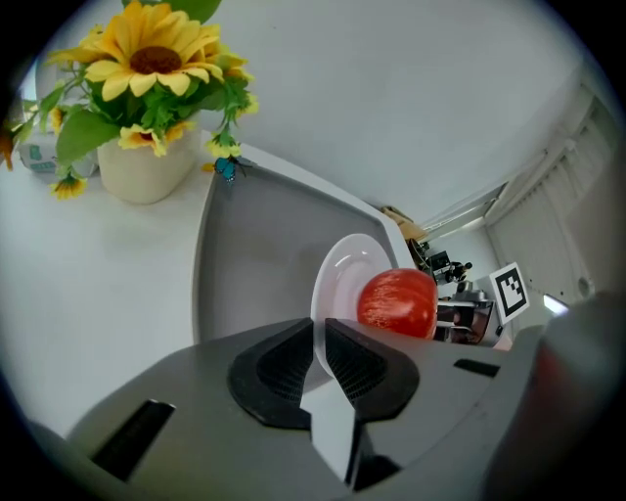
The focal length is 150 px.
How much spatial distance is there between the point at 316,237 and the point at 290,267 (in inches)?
2.77

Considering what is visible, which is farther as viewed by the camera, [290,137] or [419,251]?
[419,251]

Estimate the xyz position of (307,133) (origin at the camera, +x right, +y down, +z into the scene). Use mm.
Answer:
(-22, -310, 337)

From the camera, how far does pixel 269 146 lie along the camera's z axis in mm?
344

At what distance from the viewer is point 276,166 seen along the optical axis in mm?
252

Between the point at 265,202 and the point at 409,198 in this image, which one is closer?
the point at 265,202

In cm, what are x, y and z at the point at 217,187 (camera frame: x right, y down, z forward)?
(-11.1, -7.0, 14.2)

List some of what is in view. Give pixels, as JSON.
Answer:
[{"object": "apple", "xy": [398, 302]}, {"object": "plate", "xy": [337, 285]}]

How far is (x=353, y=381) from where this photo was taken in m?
0.070

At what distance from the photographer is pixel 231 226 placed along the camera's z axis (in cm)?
14.3

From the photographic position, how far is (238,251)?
0.456 feet

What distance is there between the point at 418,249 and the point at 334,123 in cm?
185.0

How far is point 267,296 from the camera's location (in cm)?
14.3

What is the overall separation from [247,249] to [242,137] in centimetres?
33.5

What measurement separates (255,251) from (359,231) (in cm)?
23.1

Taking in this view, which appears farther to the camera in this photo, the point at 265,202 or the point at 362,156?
the point at 362,156

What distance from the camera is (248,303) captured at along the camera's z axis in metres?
0.128

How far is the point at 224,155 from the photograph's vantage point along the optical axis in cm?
9.6
